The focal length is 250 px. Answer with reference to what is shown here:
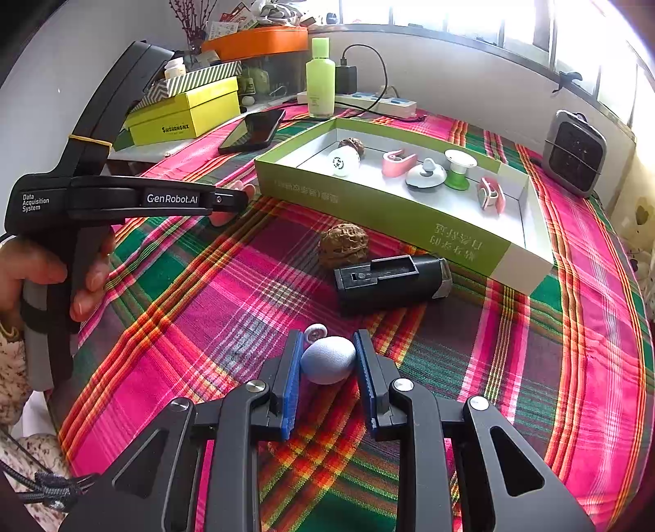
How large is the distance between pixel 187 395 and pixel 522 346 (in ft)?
0.650

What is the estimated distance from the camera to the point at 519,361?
111 mm

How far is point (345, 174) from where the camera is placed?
0.738ft

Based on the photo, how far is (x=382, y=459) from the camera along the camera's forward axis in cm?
9.0

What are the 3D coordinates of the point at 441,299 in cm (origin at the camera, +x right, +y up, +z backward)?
(7.1, -1.5, -14.3)

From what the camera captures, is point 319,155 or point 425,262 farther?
point 319,155

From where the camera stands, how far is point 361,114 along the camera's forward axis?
0.393 metres

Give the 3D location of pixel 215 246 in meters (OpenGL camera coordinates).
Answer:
(-0.084, 0.022, -0.180)

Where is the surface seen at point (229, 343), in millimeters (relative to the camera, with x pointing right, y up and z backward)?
(-54, -38, -130)

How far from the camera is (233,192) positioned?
178mm

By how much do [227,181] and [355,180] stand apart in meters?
0.137

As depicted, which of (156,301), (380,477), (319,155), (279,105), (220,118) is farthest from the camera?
(279,105)

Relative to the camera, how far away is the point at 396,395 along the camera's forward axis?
73mm

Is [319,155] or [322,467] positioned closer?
[322,467]

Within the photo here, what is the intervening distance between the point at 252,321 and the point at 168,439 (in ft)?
0.304

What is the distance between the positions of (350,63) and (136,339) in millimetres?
737

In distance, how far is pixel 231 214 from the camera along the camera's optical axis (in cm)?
19.4

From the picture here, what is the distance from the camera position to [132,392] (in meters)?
0.106

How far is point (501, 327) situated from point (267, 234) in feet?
0.576

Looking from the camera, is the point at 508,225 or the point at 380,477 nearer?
the point at 380,477

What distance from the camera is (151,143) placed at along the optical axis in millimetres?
421

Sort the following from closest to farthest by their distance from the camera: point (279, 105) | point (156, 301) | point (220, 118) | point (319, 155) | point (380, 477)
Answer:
1. point (380, 477)
2. point (156, 301)
3. point (319, 155)
4. point (220, 118)
5. point (279, 105)

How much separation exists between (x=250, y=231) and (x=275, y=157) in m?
0.078
